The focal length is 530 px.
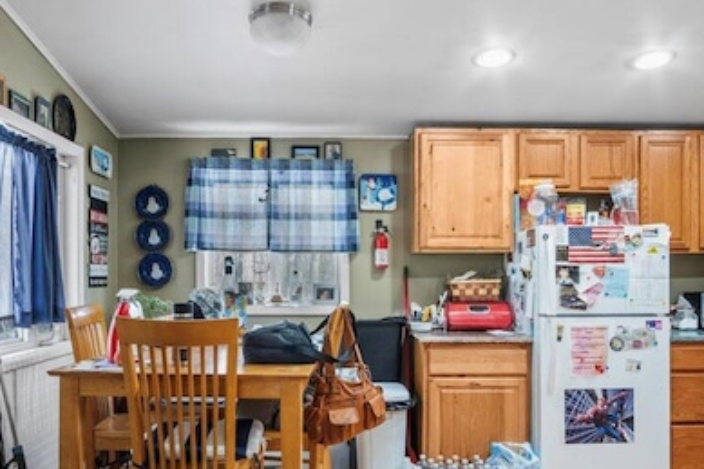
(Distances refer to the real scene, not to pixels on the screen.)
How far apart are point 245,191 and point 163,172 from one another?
0.64 metres

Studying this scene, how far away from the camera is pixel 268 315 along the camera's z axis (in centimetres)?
374

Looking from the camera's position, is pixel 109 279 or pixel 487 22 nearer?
pixel 487 22

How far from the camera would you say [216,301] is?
2.55m

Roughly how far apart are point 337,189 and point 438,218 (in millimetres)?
758

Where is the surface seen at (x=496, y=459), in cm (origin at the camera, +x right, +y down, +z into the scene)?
(84, 130, 296)

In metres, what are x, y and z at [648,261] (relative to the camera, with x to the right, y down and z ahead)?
(1.70, 0.16, 3.00)

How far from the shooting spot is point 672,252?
359 cm

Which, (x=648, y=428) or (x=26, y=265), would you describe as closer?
(x=26, y=265)

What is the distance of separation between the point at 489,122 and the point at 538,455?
2.15 meters

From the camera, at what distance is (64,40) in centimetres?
266

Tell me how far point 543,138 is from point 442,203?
81 centimetres

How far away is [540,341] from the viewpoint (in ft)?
9.85

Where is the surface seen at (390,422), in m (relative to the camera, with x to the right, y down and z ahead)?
(0.22, 1.10, 3.00)

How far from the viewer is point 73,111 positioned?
3.07 meters

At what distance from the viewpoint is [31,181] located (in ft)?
8.50

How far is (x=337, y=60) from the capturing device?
2.84 metres

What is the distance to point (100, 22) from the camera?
99.2 inches

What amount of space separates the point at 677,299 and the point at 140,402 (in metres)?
3.62

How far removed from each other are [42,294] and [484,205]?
2.62 metres

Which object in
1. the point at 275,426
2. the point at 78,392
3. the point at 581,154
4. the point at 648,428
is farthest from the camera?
the point at 581,154

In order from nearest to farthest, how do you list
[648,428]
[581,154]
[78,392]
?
[78,392] → [648,428] → [581,154]

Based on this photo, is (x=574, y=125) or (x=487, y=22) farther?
(x=574, y=125)
